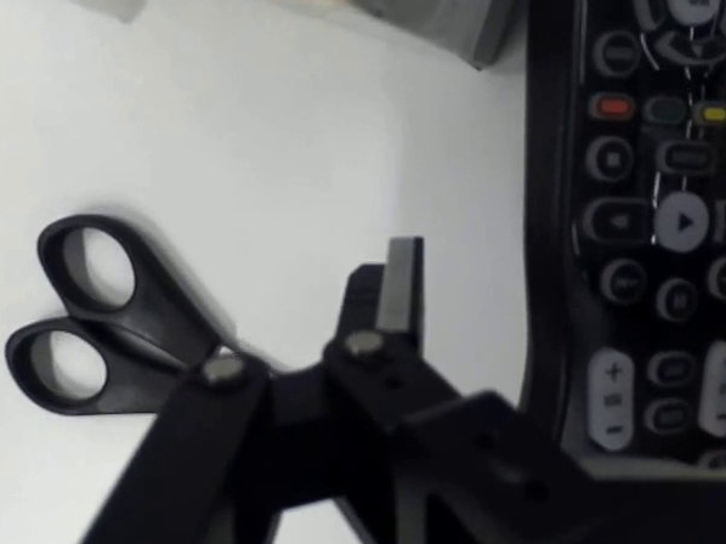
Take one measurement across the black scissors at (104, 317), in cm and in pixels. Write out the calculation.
Real size ≈ 5.1 cm
Edge pixels: (26, 394), (163, 259)
Size in pixels = √((163 − 26)² + (394 − 259)²) = 192 px
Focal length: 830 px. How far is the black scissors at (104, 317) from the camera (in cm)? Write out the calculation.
Distance = focal length × real size ÷ size in pixels = 830 × 5.1 ÷ 192 = 22.0 cm
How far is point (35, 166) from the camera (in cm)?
21.8
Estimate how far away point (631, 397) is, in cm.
15.2
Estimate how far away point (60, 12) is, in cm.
21.5
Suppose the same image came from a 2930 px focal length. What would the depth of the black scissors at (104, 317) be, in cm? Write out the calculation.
Distance = focal length × real size ÷ size in pixels = 2930 × 5.1 ÷ 192 = 77.8 cm
